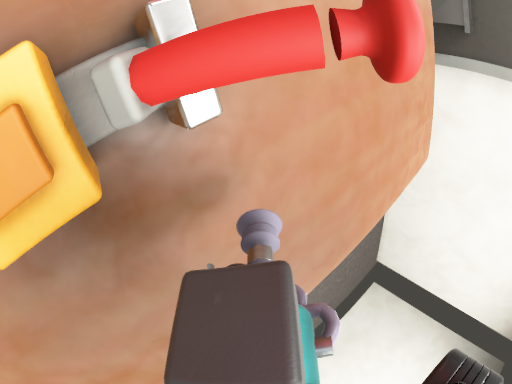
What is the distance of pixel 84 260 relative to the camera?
116mm

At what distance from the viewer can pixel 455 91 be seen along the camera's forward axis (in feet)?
5.11

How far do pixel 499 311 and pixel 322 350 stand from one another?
3.94 m

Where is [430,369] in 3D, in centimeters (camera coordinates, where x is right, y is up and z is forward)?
(276.9, -281.7, 255.5)

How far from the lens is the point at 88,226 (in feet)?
0.37

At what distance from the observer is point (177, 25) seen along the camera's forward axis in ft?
0.27

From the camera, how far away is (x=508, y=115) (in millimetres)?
1220

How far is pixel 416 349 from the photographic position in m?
2.92

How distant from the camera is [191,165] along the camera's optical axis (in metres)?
0.14

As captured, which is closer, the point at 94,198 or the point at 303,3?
the point at 94,198

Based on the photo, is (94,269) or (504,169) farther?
(504,169)

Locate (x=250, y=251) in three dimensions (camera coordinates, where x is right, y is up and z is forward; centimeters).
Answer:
(-0.3, -2.8, 11.6)

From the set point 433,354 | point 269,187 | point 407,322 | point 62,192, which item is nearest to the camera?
point 62,192

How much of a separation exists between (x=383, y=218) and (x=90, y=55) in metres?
3.55

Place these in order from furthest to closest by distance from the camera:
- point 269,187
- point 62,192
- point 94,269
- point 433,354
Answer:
point 433,354, point 269,187, point 94,269, point 62,192

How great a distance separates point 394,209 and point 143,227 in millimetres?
3328

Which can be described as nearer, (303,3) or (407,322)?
(303,3)

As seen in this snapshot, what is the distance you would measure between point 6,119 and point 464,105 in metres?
2.52

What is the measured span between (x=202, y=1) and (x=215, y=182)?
0.356 ft

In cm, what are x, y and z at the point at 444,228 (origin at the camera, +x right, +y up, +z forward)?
(220.8, -42.8, 232.5)

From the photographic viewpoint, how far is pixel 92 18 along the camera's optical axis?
3.04 inches

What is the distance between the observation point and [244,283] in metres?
0.06

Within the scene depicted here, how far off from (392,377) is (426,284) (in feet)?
5.19
